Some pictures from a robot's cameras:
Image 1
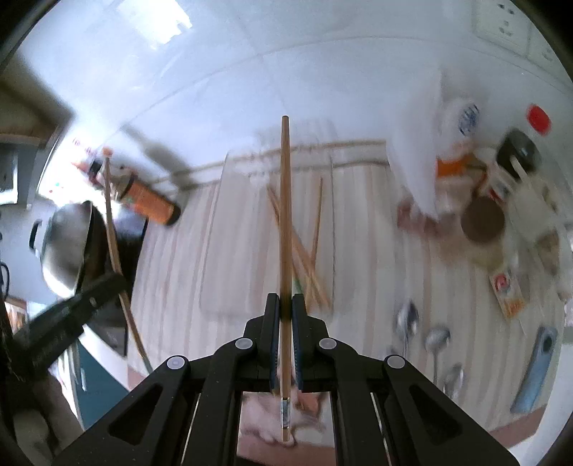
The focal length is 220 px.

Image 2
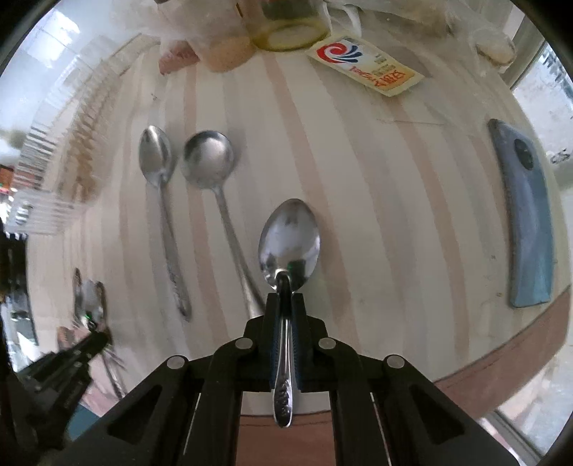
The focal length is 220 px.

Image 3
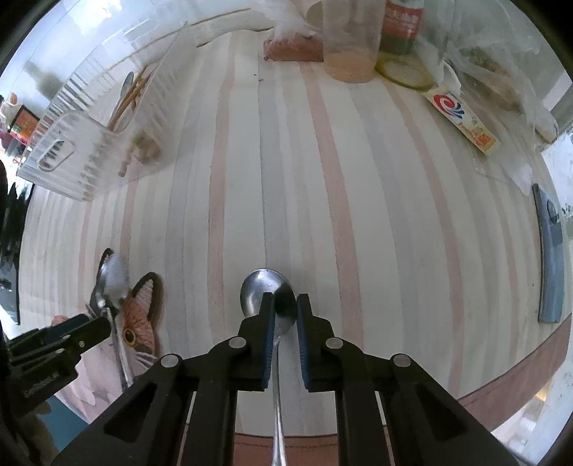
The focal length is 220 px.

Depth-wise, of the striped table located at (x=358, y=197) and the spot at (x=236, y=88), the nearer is the striped table located at (x=358, y=197).
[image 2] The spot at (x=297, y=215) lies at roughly twelve centimetres from the camera.
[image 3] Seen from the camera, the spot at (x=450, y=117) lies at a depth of fourteen centimetres.
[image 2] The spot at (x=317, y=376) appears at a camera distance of six centimetres.
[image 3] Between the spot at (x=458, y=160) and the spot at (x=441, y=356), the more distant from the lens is the spot at (x=458, y=160).
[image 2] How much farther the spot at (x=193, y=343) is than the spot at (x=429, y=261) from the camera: two centimetres.
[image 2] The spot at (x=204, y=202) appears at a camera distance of fifteen centimetres.
